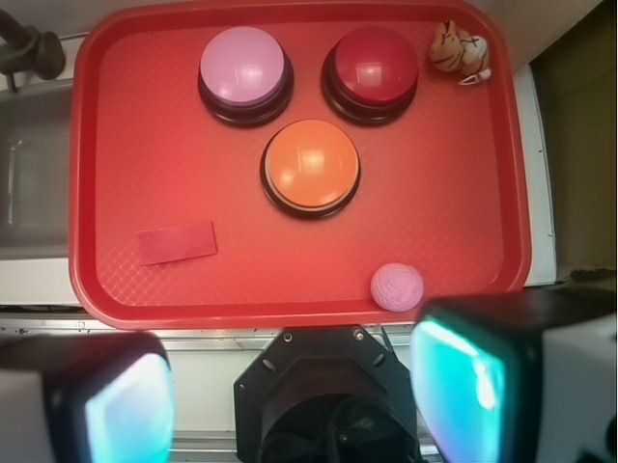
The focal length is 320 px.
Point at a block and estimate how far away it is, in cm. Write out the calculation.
Location: (176, 242)
Edges: (138, 249), (214, 237)
Apparent size = √((214 - 138)² + (249 - 237)²) = 77 px
True size ≈ 7.2 cm
Depth = focal length · true size / apparent size = 320 · 7.2 / 77 = 29.9 cm
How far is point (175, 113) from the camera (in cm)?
29.9
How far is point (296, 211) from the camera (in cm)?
28.3
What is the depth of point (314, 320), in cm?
27.9
